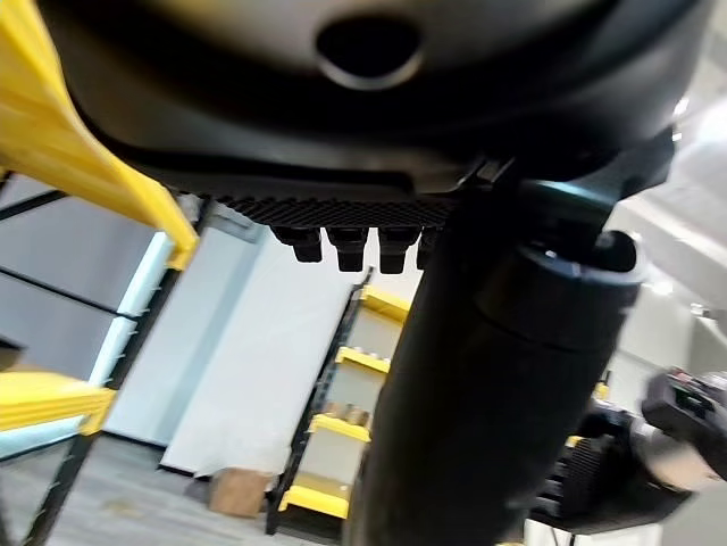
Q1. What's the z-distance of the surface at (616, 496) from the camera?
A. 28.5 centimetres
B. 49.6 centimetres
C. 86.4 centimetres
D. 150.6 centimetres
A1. A

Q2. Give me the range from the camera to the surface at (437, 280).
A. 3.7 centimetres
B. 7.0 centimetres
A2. B

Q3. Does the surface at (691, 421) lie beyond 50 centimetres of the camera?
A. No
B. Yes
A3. A

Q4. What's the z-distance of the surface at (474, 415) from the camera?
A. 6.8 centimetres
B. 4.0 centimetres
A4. A

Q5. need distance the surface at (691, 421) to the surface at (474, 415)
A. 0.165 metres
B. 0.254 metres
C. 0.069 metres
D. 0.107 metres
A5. B

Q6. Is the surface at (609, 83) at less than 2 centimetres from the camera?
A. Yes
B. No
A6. B

